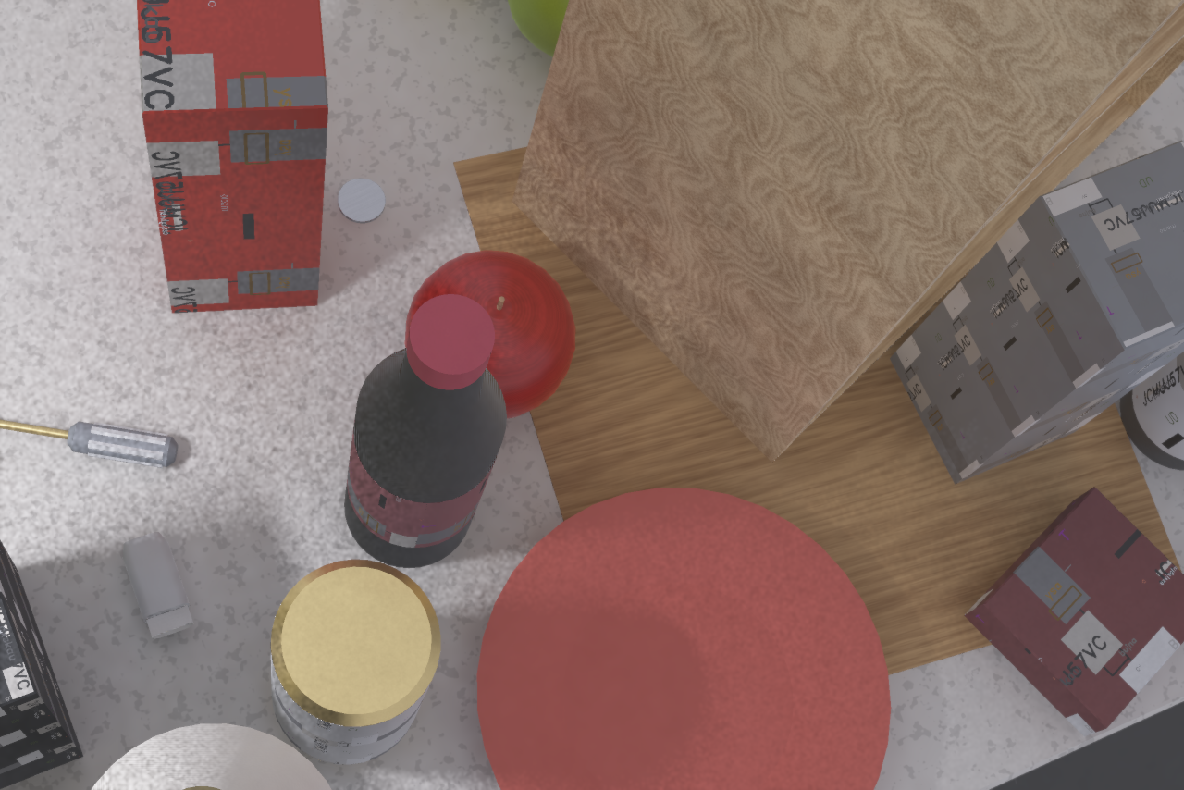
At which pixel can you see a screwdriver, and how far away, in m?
(109,441), 0.839 m

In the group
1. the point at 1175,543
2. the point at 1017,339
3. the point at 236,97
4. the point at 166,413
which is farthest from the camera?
the point at 1175,543

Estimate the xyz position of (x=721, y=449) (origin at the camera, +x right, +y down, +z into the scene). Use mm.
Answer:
(63, 26, 899)

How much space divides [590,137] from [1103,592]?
0.325 meters

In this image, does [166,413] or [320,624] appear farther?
[166,413]

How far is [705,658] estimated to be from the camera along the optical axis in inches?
33.87

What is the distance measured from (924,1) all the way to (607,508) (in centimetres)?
34.6

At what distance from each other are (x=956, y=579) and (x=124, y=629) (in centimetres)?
39.1

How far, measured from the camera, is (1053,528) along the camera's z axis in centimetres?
88.9

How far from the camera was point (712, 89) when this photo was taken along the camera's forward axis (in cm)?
70.5

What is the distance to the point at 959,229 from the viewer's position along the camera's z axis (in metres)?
0.644

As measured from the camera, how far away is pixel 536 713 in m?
0.834

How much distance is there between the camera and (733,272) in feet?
2.606

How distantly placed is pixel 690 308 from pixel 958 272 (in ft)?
0.543

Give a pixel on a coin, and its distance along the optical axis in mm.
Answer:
(361, 201), 909 mm

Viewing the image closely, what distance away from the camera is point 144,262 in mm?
884

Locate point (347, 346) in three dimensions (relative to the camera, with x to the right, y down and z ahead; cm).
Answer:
(-11.7, -2.3, 88.7)

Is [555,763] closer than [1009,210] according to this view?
Yes

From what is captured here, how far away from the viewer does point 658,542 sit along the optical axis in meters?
0.866
